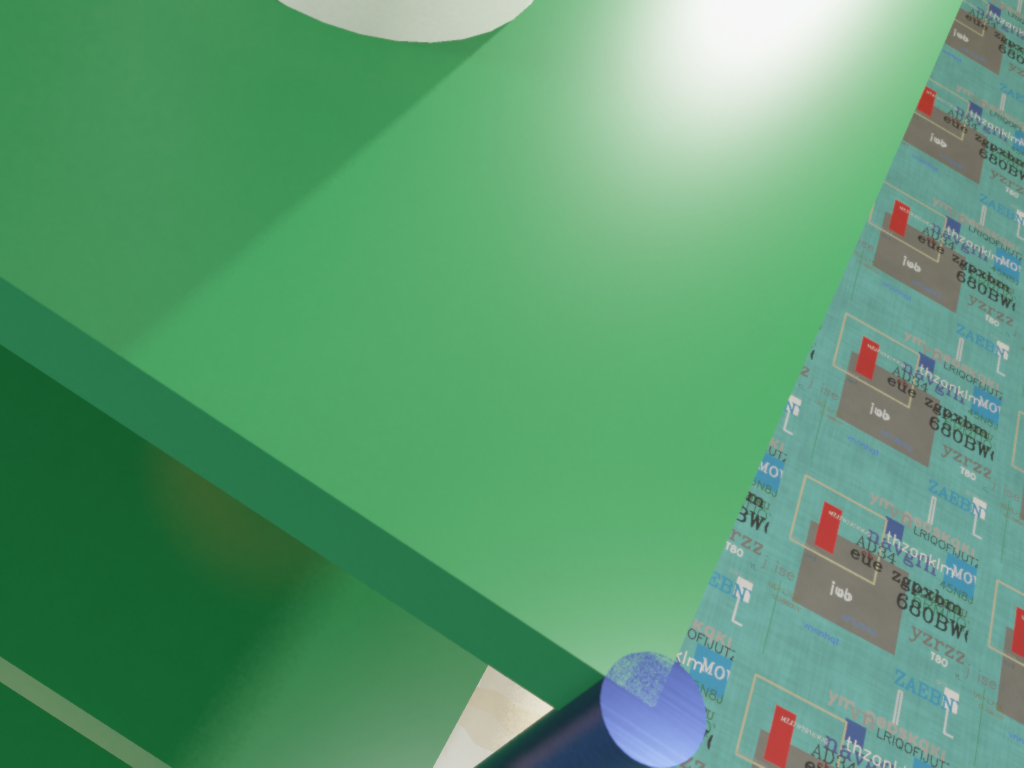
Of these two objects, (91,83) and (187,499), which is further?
(187,499)

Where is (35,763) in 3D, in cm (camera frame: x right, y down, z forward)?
(-14.3, 11.4, 39.5)

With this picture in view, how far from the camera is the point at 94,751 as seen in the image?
40.3 centimetres

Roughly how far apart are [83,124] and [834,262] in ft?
0.400

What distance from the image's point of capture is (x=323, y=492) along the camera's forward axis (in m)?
0.167

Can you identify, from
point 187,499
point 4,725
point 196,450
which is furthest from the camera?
point 4,725

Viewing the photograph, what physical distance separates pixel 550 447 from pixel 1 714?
0.284m

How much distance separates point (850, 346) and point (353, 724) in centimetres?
167.4

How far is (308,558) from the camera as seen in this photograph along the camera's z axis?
31.0cm

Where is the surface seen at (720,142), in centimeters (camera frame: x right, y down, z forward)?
(3.6, -4.2, 22.7)

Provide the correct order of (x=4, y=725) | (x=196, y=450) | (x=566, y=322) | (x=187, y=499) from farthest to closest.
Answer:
1. (x=4, y=725)
2. (x=187, y=499)
3. (x=566, y=322)
4. (x=196, y=450)

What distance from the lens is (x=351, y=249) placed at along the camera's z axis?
187mm

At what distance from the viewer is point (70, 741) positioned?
15.82 inches

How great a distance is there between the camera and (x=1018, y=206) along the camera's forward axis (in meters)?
2.188

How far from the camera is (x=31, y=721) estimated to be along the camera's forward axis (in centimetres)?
40.1

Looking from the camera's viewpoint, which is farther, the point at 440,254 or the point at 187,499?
the point at 187,499

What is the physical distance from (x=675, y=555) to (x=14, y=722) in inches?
11.39

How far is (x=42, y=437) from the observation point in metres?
0.301

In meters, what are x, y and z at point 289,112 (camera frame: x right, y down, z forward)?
(-0.033, -0.040, 0.195)

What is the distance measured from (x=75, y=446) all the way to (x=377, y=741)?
0.097m

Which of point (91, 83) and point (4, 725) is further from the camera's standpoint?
point (4, 725)

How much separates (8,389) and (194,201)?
14.5 centimetres

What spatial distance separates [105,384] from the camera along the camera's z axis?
17.2cm
